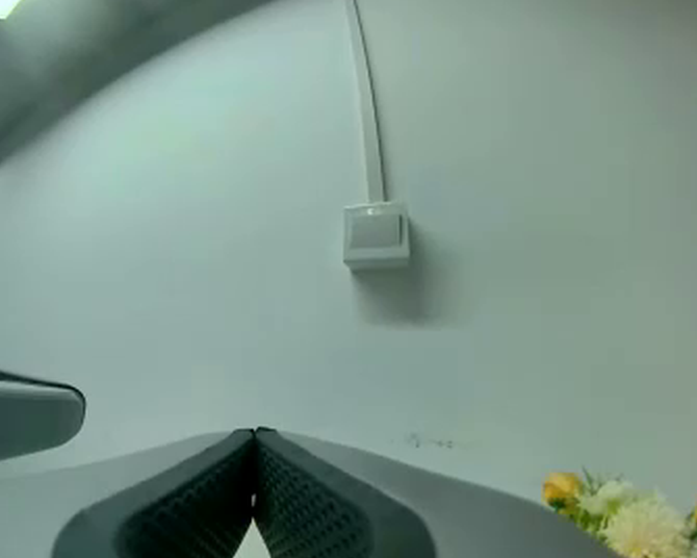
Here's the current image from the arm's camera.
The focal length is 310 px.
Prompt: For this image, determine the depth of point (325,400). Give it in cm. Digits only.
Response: 41.5

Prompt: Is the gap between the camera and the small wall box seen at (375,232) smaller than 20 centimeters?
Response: no

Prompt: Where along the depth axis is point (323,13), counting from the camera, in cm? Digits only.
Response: 66.1

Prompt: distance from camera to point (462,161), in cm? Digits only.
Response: 47.4

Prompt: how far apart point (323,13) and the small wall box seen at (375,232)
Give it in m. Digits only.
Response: 0.657

